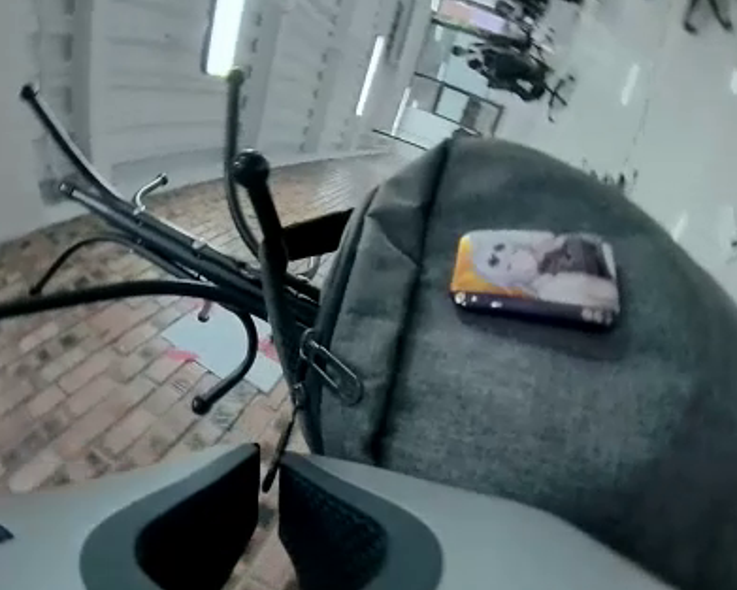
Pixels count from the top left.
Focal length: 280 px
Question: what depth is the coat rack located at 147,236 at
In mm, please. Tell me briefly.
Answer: It's about 230 millimetres away.

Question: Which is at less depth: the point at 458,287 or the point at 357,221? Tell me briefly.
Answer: The point at 458,287, it seems.

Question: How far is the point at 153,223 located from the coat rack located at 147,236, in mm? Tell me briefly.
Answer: 18 millimetres

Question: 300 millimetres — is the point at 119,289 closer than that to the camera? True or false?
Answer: True.

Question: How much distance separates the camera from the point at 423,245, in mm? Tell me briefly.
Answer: Maybe 139 millimetres.

